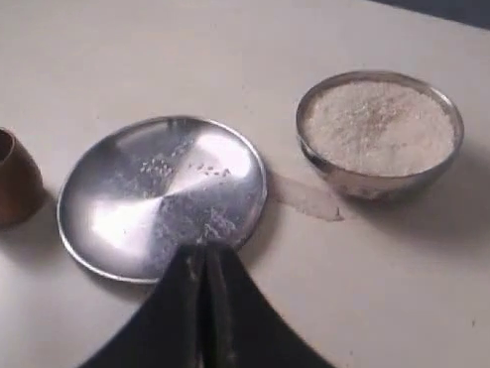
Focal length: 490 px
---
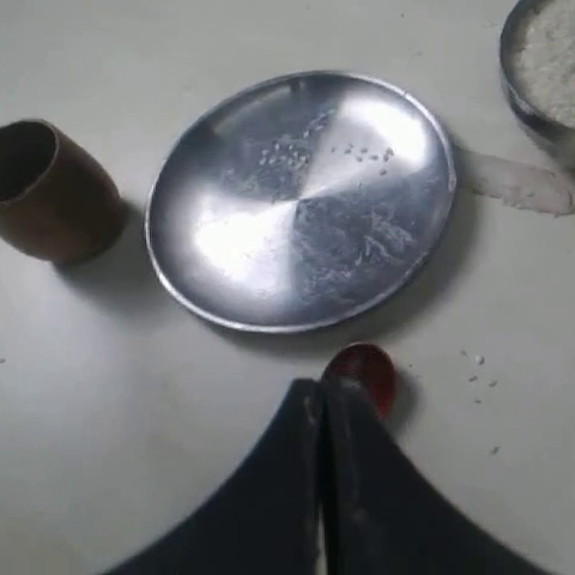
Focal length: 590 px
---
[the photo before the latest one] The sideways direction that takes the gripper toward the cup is left.
